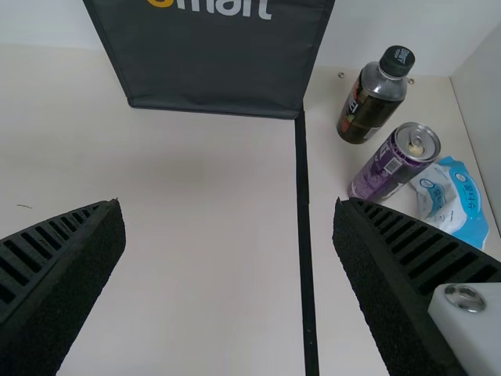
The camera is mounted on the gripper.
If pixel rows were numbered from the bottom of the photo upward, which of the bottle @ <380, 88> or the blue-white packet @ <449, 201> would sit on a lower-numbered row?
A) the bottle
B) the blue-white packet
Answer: B
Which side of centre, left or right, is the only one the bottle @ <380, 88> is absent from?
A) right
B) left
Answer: B
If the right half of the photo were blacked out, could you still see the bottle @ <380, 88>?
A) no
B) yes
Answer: A
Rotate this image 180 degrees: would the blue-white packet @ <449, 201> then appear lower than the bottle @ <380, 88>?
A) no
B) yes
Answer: A
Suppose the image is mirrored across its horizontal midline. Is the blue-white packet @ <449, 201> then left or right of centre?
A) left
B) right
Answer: B
